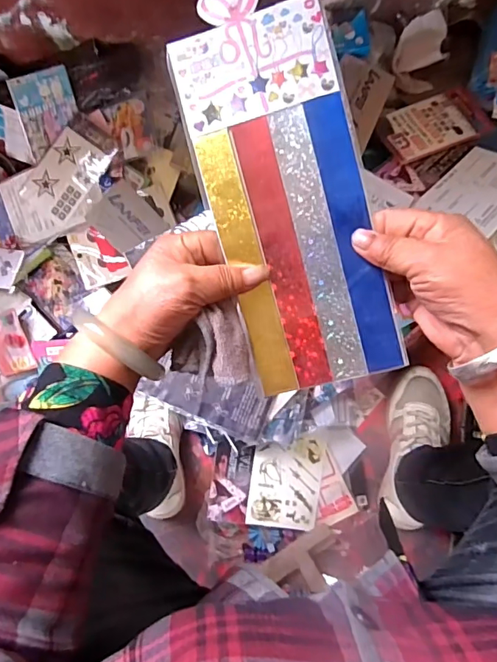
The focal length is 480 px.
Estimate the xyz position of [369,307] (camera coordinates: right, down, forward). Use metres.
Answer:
(0.083, -0.016, 0.332)

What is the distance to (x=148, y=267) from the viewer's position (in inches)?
12.41

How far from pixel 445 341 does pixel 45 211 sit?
691mm

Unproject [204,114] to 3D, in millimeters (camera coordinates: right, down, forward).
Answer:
(-30, -147, 321)

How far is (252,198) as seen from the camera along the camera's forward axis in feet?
1.061

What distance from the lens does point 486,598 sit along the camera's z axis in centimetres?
38.2

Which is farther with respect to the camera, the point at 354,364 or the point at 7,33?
the point at 7,33

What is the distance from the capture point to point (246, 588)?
387mm

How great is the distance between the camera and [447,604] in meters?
0.400

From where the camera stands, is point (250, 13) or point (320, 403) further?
point (320, 403)

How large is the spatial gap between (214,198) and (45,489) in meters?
0.212

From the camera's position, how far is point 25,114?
2.386ft

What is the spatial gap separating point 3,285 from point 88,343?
1.829 feet

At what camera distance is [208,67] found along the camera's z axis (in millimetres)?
318

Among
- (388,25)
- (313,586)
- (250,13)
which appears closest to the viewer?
(250,13)

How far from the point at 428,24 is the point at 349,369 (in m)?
0.704

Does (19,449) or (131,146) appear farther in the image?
(131,146)

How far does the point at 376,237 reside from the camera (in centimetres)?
31.3

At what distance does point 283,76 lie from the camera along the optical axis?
1.020 ft

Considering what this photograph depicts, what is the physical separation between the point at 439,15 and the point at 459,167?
0.854 feet

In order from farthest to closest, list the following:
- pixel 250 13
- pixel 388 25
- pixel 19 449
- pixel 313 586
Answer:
pixel 388 25 → pixel 313 586 → pixel 250 13 → pixel 19 449

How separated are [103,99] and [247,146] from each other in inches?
22.90

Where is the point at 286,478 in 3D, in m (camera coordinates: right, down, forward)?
(0.059, 0.230, 0.751)
